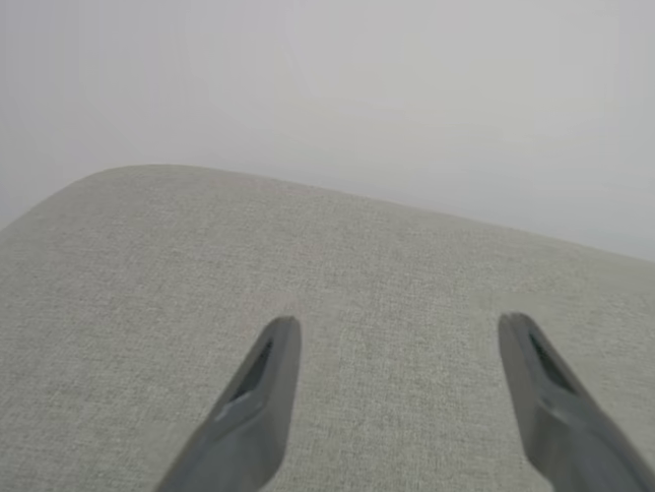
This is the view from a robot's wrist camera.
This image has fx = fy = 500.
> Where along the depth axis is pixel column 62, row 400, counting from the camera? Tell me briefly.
Along the camera's viewing axis, pixel column 62, row 400 is 242mm out.
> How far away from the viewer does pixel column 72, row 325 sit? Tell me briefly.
Along the camera's viewing axis, pixel column 72, row 325 is 285mm out.
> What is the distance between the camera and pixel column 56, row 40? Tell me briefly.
Pixel column 56, row 40 has a depth from the camera of 598mm.
